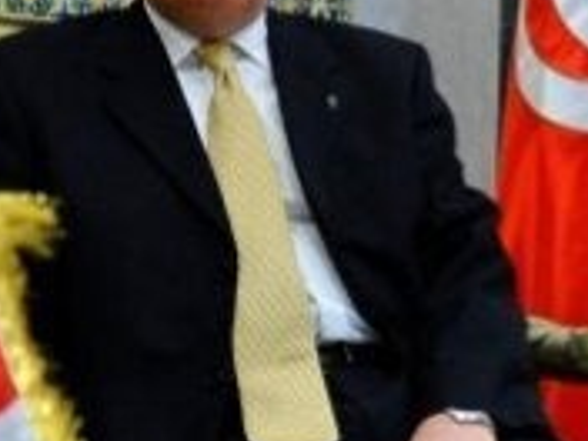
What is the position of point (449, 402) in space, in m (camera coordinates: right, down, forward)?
(0.20, 0.23, 2.70)

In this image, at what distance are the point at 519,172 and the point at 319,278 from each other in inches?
30.6

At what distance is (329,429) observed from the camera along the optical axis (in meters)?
2.64

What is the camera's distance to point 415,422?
9.05ft

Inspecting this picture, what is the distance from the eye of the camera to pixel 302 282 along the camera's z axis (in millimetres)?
2711

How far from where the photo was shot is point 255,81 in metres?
2.85

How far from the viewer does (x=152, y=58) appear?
278 centimetres

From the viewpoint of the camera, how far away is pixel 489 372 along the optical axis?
8.97 ft

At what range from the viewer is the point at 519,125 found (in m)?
3.44

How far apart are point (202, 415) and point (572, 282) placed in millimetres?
1020

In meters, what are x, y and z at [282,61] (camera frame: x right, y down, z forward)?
(-0.02, -0.22, 2.85)

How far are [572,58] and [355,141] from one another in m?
0.68

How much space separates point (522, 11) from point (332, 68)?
652mm

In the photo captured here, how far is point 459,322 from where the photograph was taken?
2.79 m

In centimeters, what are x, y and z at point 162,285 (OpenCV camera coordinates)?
(-17, 8, 264)

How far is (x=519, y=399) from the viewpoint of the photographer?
2.76 metres
